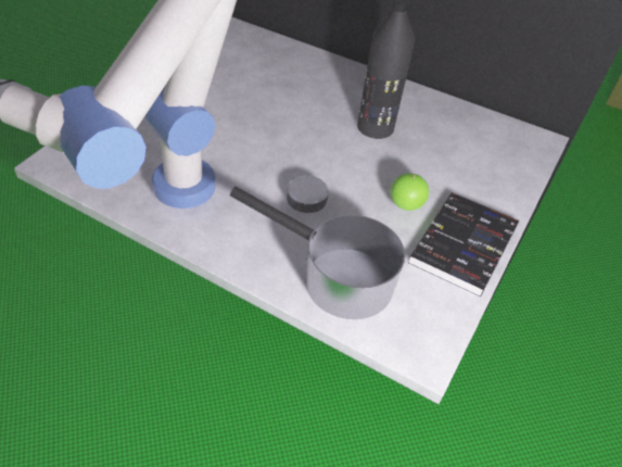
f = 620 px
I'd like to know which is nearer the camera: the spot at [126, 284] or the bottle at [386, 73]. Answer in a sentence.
Of the spot at [126, 284] and the bottle at [386, 73], nearest the camera position is the bottle at [386, 73].
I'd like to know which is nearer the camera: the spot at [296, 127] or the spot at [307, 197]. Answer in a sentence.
Of the spot at [296, 127] and the spot at [307, 197], nearest the camera position is the spot at [307, 197].
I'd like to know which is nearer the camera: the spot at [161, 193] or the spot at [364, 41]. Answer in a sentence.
Of the spot at [161, 193] and the spot at [364, 41], nearest the camera position is the spot at [161, 193].
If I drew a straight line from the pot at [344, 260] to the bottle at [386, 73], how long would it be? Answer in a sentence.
The Euclidean distance from the pot at [344, 260] to the bottle at [386, 73] measures 0.42 meters.
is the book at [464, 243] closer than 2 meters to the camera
Yes.
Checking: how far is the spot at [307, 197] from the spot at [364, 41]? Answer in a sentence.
In the real scene, the spot at [307, 197] and the spot at [364, 41] are separated by 0.59 meters, point to point.
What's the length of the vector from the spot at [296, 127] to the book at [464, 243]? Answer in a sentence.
The vector from the spot at [296, 127] to the book at [464, 243] has a length of 0.49 meters.
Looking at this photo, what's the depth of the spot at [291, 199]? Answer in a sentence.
The image puts the spot at [291, 199] at a depth of 1.26 meters.
